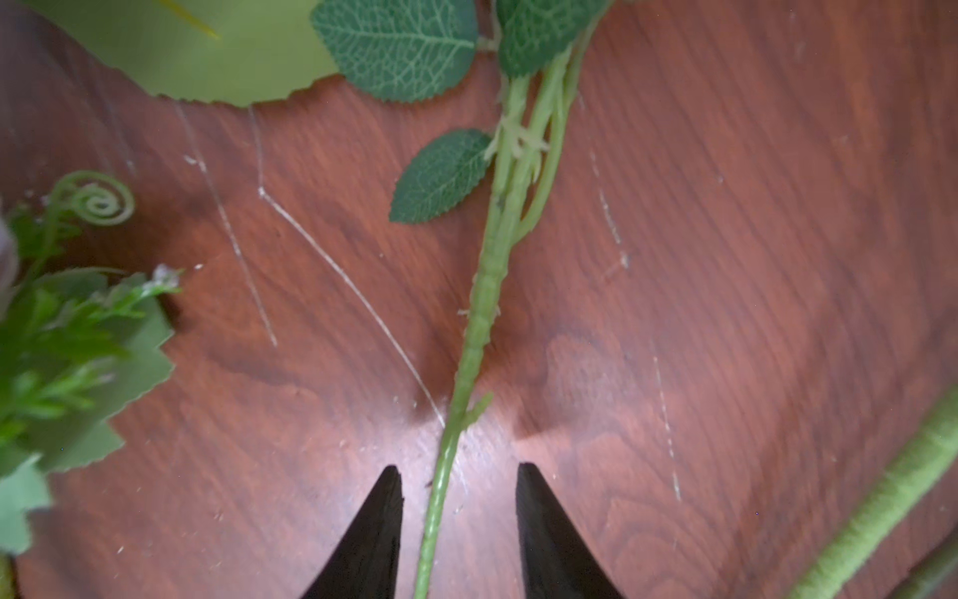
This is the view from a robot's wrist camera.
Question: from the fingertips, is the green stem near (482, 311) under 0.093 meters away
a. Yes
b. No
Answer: a.

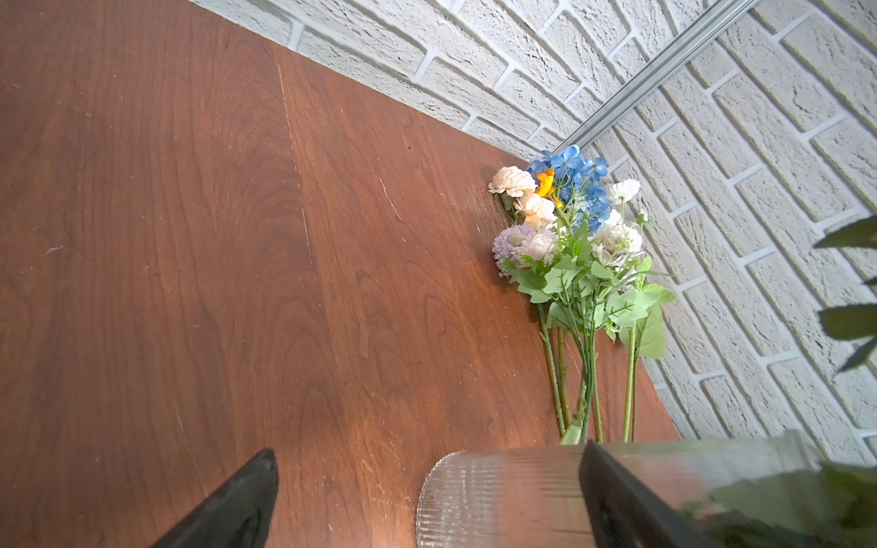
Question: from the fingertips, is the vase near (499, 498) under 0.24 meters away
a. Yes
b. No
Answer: a.

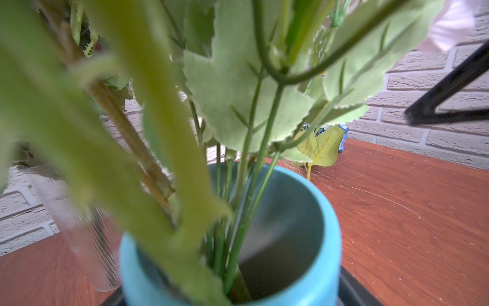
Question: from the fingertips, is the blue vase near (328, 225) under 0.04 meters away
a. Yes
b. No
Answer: b.

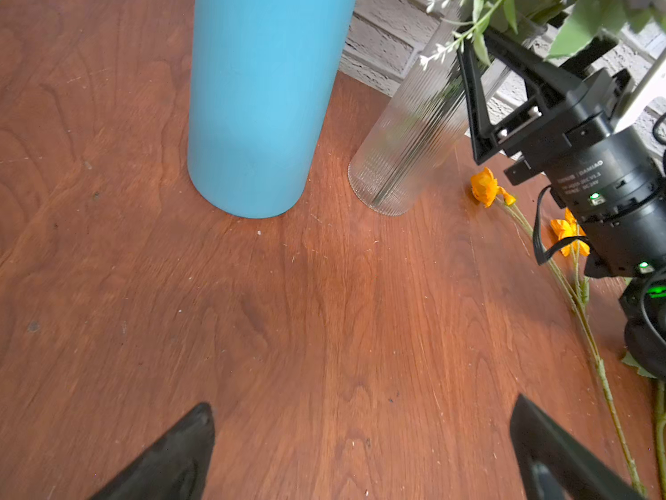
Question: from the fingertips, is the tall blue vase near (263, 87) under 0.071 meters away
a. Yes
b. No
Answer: b.

